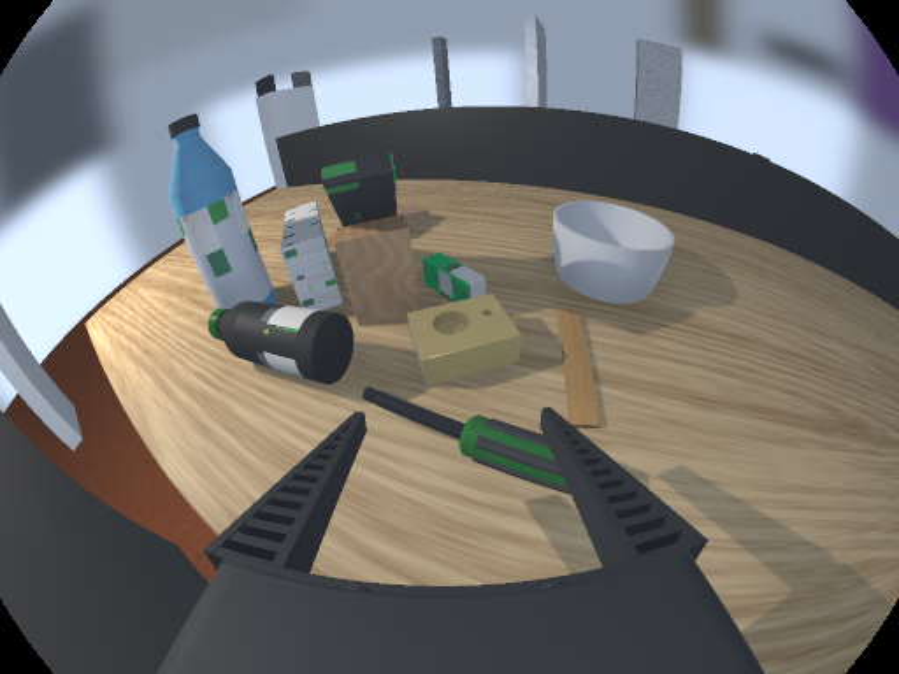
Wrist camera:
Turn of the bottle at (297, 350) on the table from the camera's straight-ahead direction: 69°
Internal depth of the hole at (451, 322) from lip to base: 0.010 metres
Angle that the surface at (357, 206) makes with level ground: 42°
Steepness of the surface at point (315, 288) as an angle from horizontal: 90°
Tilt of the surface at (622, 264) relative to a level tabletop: 85°
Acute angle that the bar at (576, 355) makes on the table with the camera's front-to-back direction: 13°
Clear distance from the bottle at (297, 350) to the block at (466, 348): 0.042 metres
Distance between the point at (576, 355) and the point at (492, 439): 0.104 metres
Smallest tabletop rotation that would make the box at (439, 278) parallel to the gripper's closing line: 53°
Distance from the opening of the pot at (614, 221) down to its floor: 0.057 metres
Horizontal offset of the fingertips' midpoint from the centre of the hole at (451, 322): 0.099 metres
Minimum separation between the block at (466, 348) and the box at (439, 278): 0.013 metres
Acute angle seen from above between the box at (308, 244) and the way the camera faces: 20°
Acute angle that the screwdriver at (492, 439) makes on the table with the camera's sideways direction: 27°
